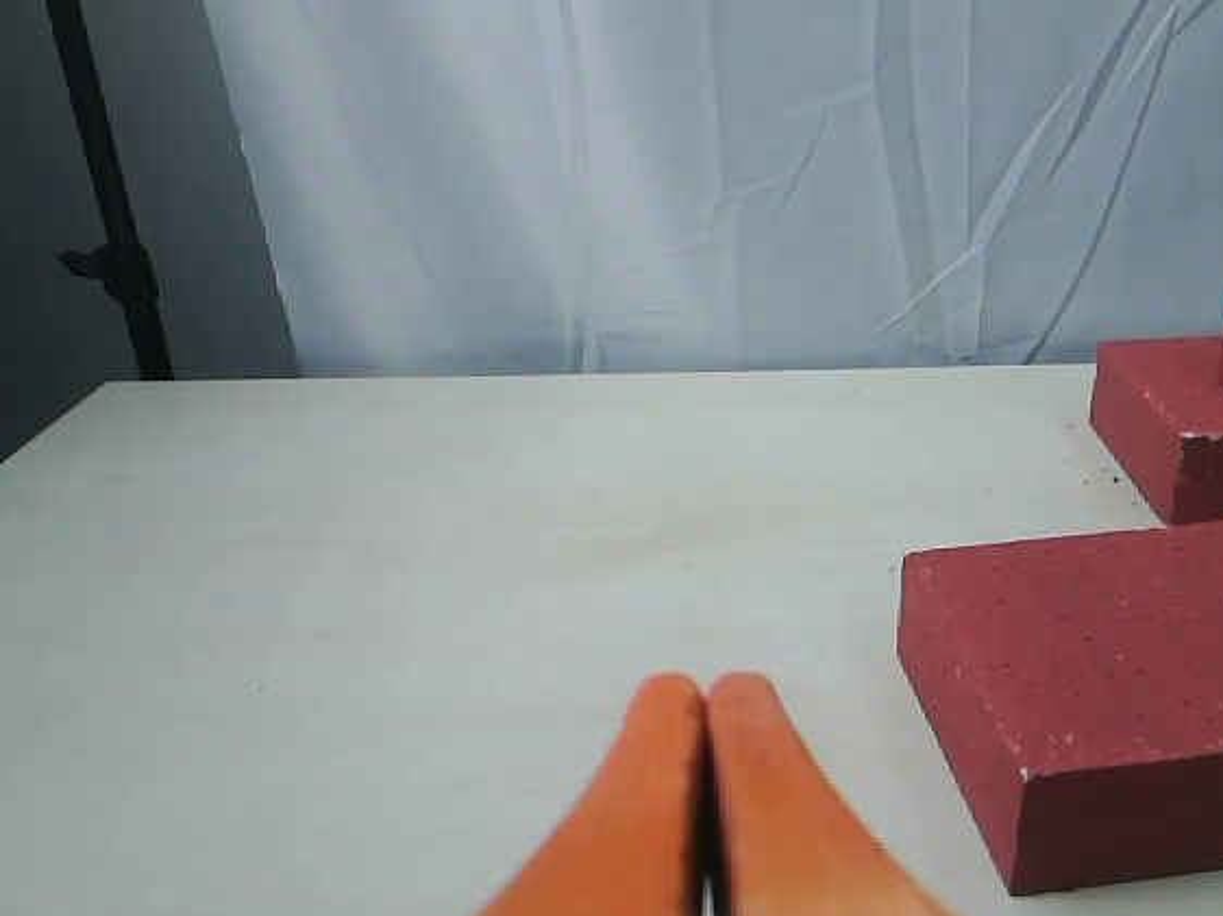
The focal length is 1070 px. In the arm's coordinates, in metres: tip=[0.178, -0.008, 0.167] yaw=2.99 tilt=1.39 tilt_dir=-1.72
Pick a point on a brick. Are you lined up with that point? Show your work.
Brick: pixel (1154, 701)
Spot straight below the gripper: below the picture
Offset right in the picture ≈ 0.140 m
Offset up in the picture ≈ 0.161 m
Picture right, in the arm's axes = (cos(yaw), sin(yaw)) = (cos(2.99), sin(2.99)) = (-0.989, 0.151)
Picture up, in the arm's axes = (-sin(yaw), cos(yaw)) = (-0.151, -0.989)
Move = offset right × picture right + offset up × picture up = 0.140 × (-0.989, 0.151) + 0.161 × (-0.151, -0.989) = (-0.163, -0.138) m
Goal = tip + move = (0.178, -0.008) + (-0.163, -0.138) = (0.015, -0.146) m
Length of the move = √((-0.163)² + (-0.138)²) = 0.214 m
Lined up (within 0.02 m)? 0.214 ≥ 0.02, so no
